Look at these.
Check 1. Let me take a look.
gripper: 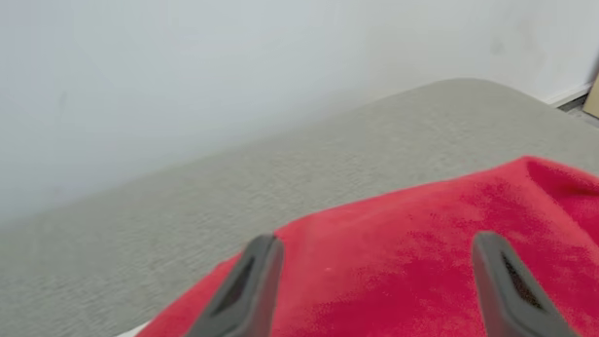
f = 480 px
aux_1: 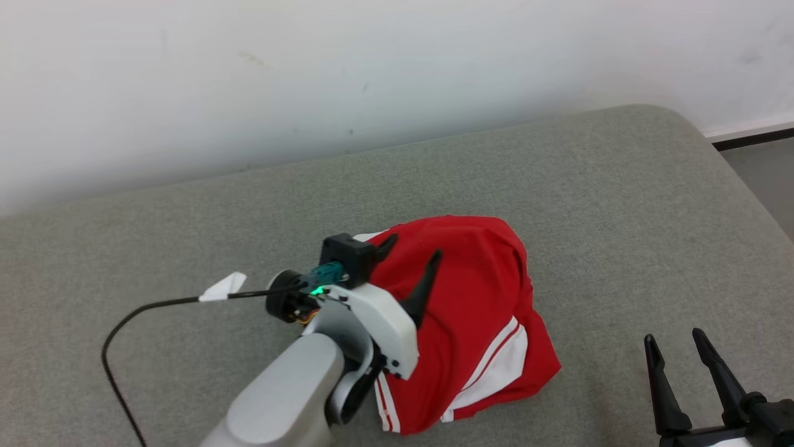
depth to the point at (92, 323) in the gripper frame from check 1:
245 mm.
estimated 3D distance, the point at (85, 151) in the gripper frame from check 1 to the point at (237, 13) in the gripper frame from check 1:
202 mm.
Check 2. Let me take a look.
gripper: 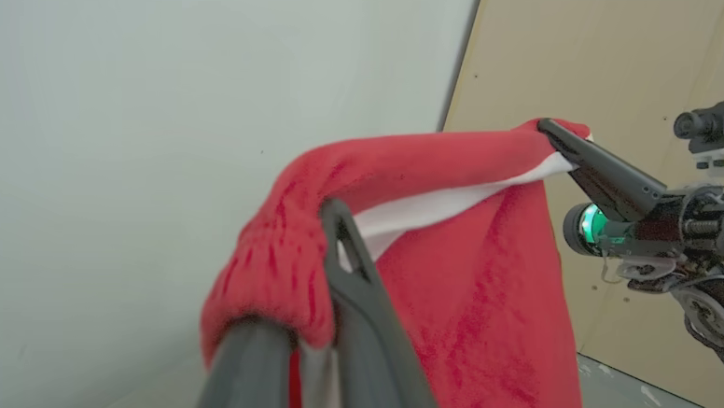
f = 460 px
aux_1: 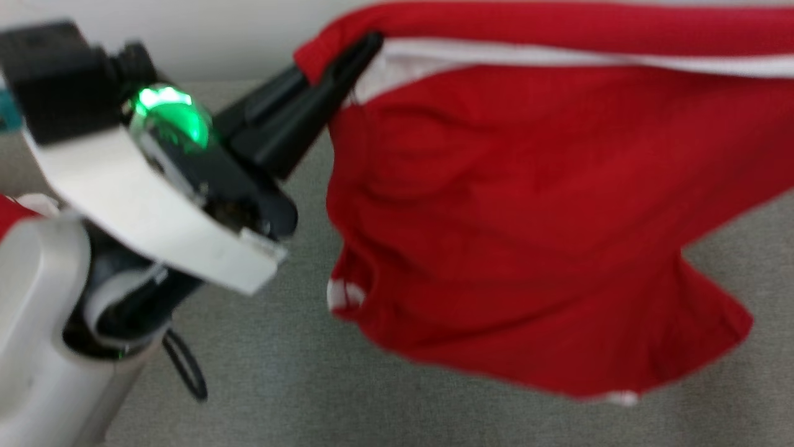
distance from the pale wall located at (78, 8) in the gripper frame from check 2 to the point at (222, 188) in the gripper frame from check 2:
322 mm.
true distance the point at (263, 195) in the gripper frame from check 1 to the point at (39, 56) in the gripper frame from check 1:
231 mm.
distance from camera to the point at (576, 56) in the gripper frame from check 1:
1095 mm.
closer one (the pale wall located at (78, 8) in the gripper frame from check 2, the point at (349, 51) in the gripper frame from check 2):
The pale wall located at (78, 8) in the gripper frame from check 2.
